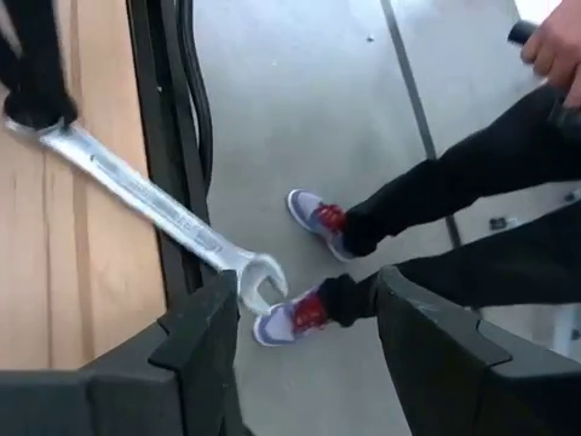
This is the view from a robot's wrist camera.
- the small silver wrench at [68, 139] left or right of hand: left
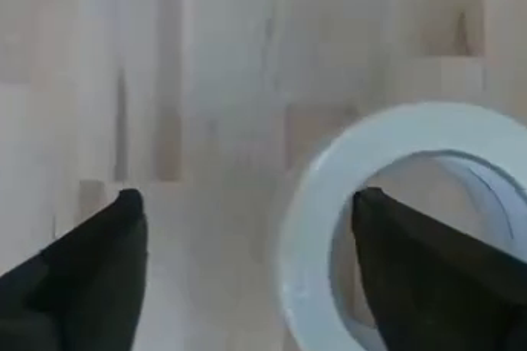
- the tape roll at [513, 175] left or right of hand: right
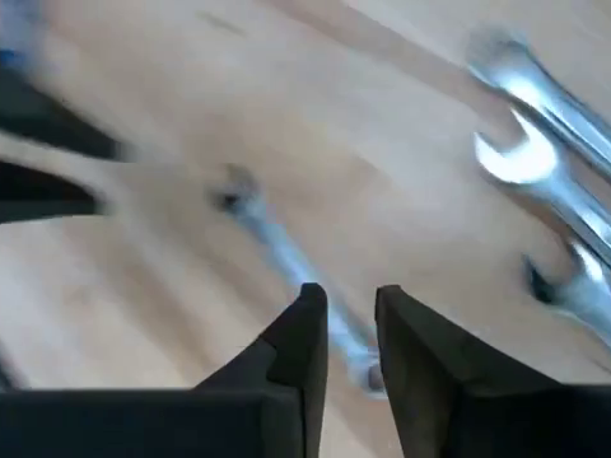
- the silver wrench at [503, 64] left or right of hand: right
